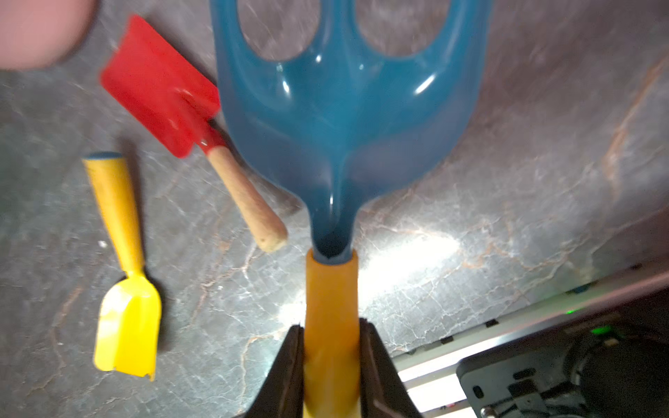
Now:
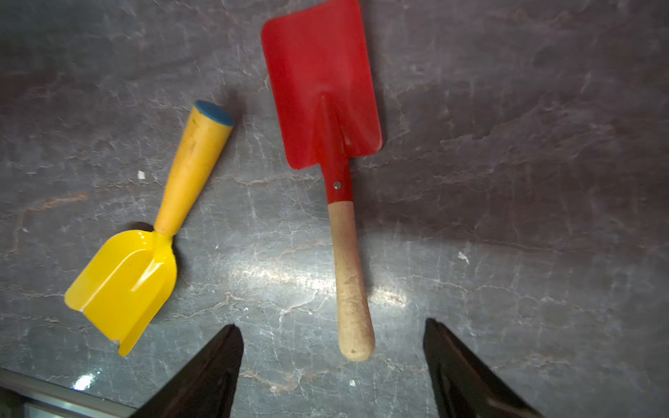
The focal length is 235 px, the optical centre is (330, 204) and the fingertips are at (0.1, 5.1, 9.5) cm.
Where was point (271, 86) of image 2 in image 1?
[129, 112]
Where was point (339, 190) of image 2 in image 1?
[208, 144]
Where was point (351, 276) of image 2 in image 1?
[241, 193]
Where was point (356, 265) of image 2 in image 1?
[243, 184]
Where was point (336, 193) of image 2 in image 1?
[208, 147]
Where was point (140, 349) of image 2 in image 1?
[175, 377]
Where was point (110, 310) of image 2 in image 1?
[132, 355]
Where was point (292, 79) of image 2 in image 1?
[141, 100]
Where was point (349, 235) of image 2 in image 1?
[228, 168]
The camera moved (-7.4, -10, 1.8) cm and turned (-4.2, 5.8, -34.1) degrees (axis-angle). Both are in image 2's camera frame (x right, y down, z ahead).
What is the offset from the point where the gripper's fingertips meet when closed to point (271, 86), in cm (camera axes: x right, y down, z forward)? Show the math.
In image 1: (129, 112)
Lens distortion: small
Without the rotation = (129, 112) rotated by (4.2, -5.8, 34.1) degrees = (181, -36)
Parallax in y = -36 - 86 = -122 px
Pixels from centre = -36 - 204 = -240 px
Depth = (focal length × move down - pixels from centre × move ahead) / parallax = (235 × (-10) - (-240) × 1.8) / (-122) = (-2350 - (-432)) / (-122) = -1918 / (-122) = 15.7 cm
Right of the camera ≈ -3.9 cm
Down from the camera ≈ -7.4 cm
From the fingertips = (right, down, depth) - fingertips = (-3.9, -7.4, 15.7) - (0.1, 5.1, 9.5) = (-4.0, -12.5, 6.2) cm
Between the fingers? no
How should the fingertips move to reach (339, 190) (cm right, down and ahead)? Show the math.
In image 1: (208, 144)
Lens distortion: small
Without the rotation = (208, 144) rotated by (4.2, -5.8, 34.1) degrees = (239, 52)
Parallax in y = 52 - 190 = -138 px
Pixels from centre = 52 - 204 = -152 px
Depth = (focal length × move down - pixels from centre × move ahead) / parallax = (235 × (-10) - (-152) × 1.8) / (-138) = (-2350 - (-273.6)) / (-138) = -2076.4 / (-138) = 15.0 cm
Right of the camera = (x - centre x) × depth / focal length = (339 - 330) × 15.0 / 235 = 0.6 cm
Down from the camera = (y - centre y) × depth / focal length = (190 - 204) × 15.0 / 235 = -0.9 cm
From the fingertips = (right, down, depth) - fingertips = (0.6, -0.9, 15.0) - (0.1, 5.1, 9.5) = (0.5, -6.0, 5.5) cm
Between the fingers? no
